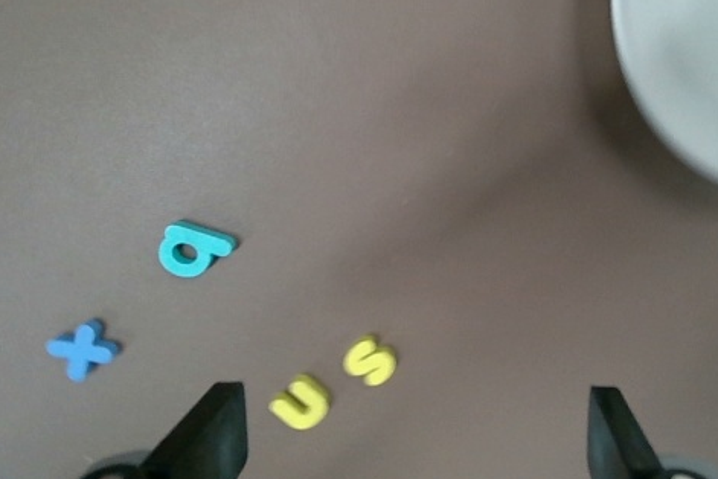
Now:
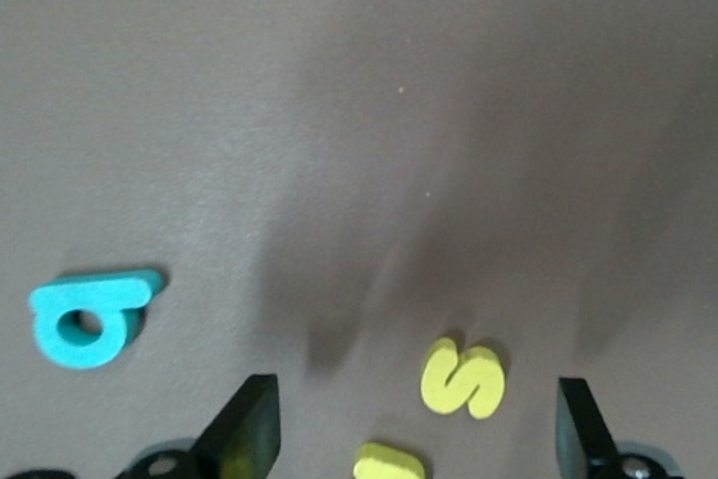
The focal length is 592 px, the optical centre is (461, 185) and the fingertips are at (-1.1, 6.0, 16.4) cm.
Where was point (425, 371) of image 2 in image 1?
[350, 350]
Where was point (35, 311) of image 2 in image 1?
[165, 236]
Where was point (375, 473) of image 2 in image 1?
[301, 391]
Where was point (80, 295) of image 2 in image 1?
[192, 237]
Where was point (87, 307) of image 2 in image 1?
[193, 245]
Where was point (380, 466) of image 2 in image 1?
[306, 388]
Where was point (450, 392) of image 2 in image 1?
[360, 365]
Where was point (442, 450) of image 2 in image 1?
[343, 394]
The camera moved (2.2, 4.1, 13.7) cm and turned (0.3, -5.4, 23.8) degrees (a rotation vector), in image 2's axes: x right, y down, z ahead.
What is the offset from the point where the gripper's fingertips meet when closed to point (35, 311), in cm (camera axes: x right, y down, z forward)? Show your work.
In image 1: (165, 236)
Lens distortion: small
With the camera's turn undone = (165, 236) rotated by (-0.3, 5.4, -23.8) degrees = (274, 337)
Shift in x = 274 - 35 = 239 px
Pixels from centre = 274 - 461 = -187 px
Depth = (focal length · move right - pixels from centre · move ahead) / shift = (592 · 2.2 - (-187) · 13.7) / 239 = (1302.4 - (-2561.9)) / 239 = 3864.3 / 239 = 16.2 cm
Right of the camera ≈ -11.8 cm
Down from the camera ≈ 3.5 cm
From the fingertips = (right, down, depth) - fingertips = (-11.8, 3.5, 16.2) - (-1.1, 6.0, 16.4) = (-10.7, -2.5, -0.2) cm
If I closed now, would that point be between the fingertips? no
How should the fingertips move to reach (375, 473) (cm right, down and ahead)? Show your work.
In image 1: (301, 391)
Lens distortion: small
With the camera's turn undone = (301, 391) rotated by (-0.3, 5.4, -23.8) degrees = (453, 427)
Shift in x = 453 - 375 = 78 px
Pixels from centre = 453 - 461 = -8 px
Depth = (focal length · move right - pixels from centre · move ahead) / shift = (592 · 2.2 - (-8) · 13.7) / 78 = (1302.4 - (-109.6)) / 78 = 1412 / 78 = 18.1 cm
Right of the camera = (x - centre x) · depth / focal length = (375 - 461) · 18.1 / 592 = -2.6 cm
Down from the camera = (y - centre y) · depth / focal length = (473 - 185) · 18.1 / 592 = 8.8 cm
From the fingertips = (right, down, depth) - fingertips = (-2.6, 8.8, 18.1) - (-1.1, 6.0, 16.4) = (-1.5, 2.8, 1.7) cm
If I closed now, would that point be between the fingertips? no
